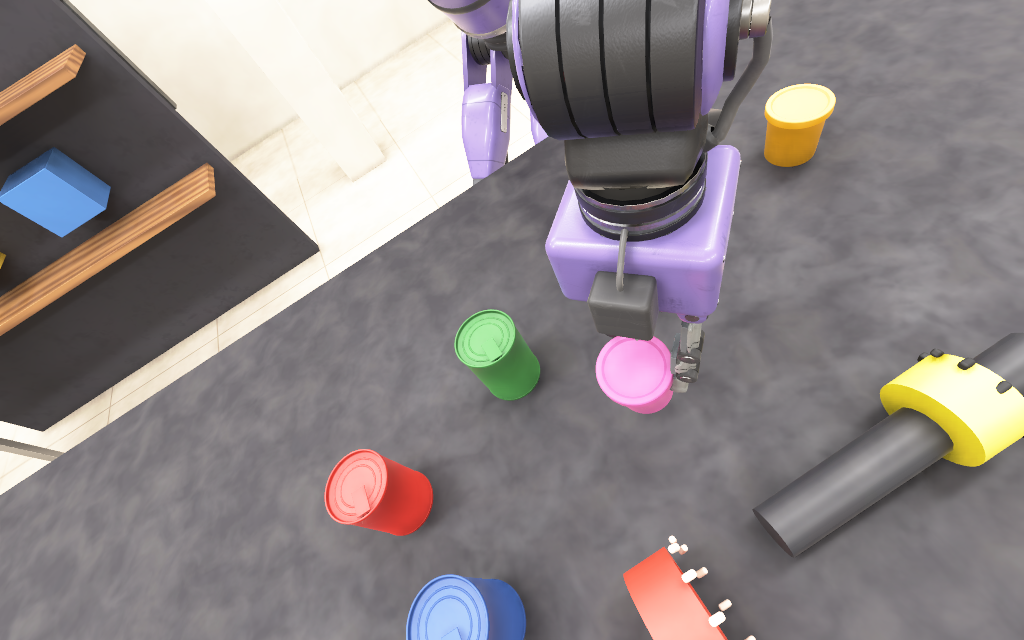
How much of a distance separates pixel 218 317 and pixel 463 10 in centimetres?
195.3

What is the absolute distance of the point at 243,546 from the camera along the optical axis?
0.51 meters

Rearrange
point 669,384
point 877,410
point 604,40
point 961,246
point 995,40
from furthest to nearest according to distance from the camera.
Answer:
point 995,40
point 961,246
point 877,410
point 669,384
point 604,40

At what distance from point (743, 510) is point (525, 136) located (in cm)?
199.4

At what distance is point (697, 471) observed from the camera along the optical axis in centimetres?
39.7

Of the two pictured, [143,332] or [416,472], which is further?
[143,332]

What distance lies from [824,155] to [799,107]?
0.249 feet

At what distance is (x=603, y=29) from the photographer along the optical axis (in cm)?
13.6

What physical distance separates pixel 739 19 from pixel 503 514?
41.9cm

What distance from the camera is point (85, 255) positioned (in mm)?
1613

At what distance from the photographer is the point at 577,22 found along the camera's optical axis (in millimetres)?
138

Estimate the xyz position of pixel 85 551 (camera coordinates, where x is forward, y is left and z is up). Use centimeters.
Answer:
(58.8, 56.9, -30.9)

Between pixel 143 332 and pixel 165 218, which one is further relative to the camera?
pixel 143 332

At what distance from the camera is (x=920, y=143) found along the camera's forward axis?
491mm

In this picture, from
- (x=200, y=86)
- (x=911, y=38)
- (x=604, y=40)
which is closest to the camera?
(x=604, y=40)

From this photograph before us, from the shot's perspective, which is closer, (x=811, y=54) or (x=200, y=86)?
(x=811, y=54)

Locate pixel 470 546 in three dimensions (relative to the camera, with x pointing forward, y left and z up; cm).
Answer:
(42.8, 4.0, -22.0)

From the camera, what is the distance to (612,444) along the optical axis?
17.07 inches

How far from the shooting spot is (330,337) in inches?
25.33

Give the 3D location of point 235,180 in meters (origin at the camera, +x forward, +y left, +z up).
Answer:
(1.770, 1.111, 0.561)

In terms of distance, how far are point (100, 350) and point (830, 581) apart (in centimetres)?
267.6

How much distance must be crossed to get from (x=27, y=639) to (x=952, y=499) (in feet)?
3.25

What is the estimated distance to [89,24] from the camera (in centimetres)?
191.9
